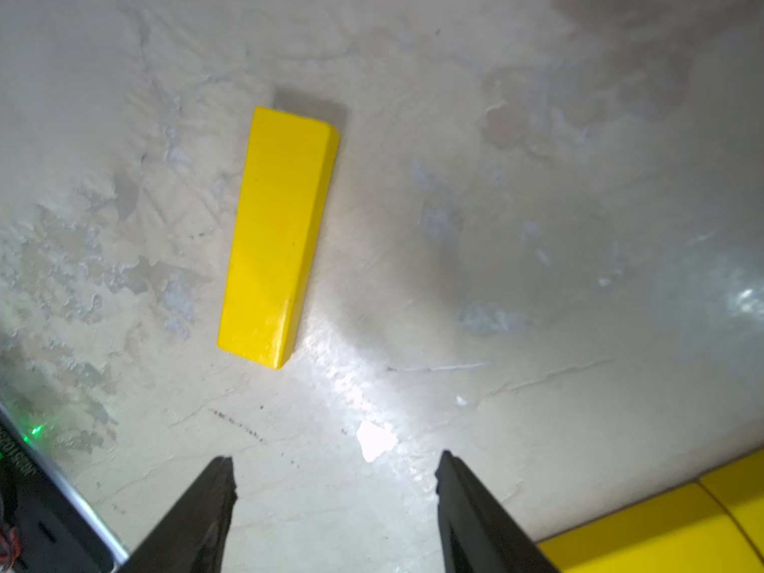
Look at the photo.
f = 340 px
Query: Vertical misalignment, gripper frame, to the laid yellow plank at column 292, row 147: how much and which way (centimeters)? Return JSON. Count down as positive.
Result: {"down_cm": -7.7}
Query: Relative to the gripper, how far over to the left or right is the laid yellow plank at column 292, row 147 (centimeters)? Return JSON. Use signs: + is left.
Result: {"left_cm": 1.6}
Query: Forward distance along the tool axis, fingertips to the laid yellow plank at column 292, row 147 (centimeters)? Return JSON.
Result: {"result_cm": 6.6}
